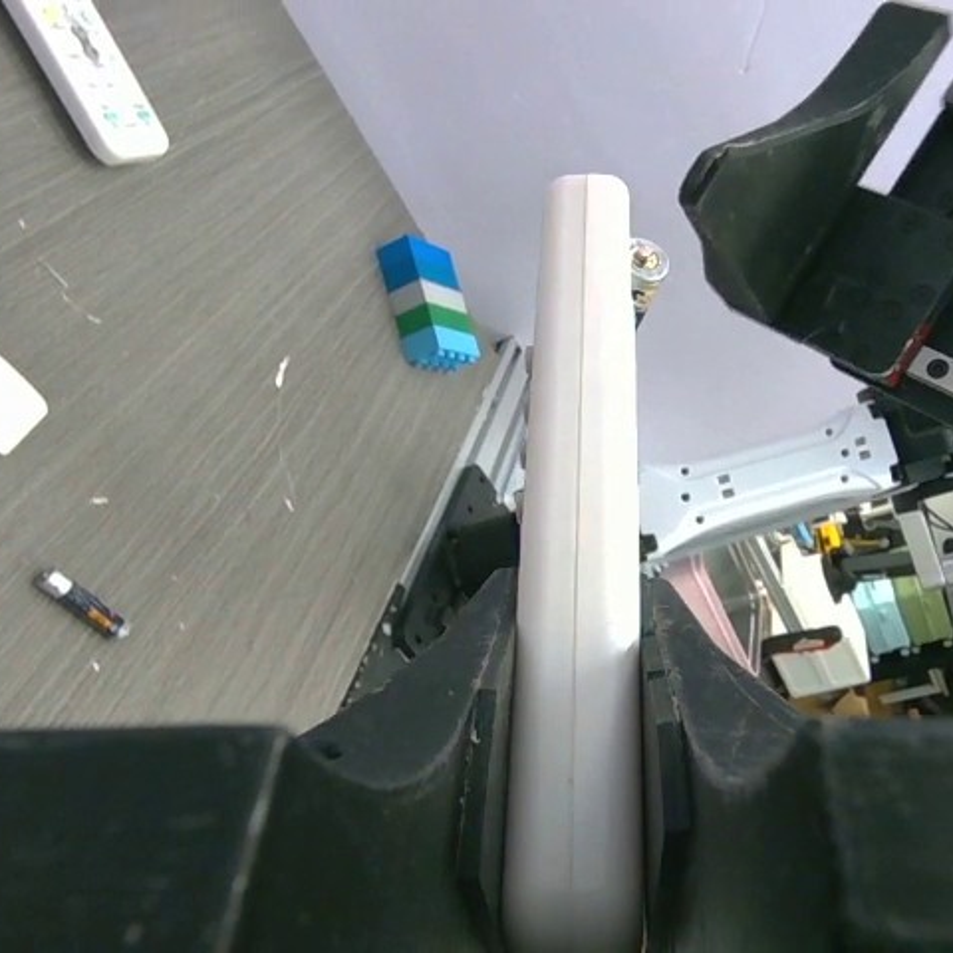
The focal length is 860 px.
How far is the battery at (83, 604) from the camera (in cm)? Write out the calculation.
True size ≈ 4.4 cm
Opposite edges: (40, 576), (128, 634)
Size in the image = √((128 - 40)² + (634 - 576)²) = 105 px
Depth = focal length × true size / size in the image = 860 × 4.4 / 105 = 36.0 cm
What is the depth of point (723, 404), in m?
0.882
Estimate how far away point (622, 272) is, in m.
0.149
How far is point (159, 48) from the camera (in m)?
0.532
